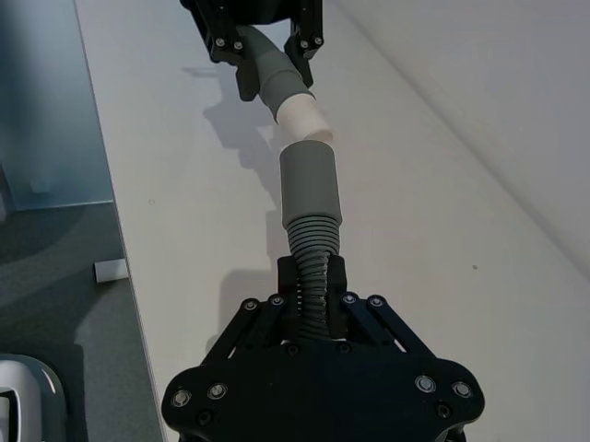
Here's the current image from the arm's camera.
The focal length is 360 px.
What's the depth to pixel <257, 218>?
34.0 cm

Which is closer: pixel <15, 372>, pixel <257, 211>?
Pixel <257, 211>

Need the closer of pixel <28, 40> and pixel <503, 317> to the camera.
Pixel <503, 317>

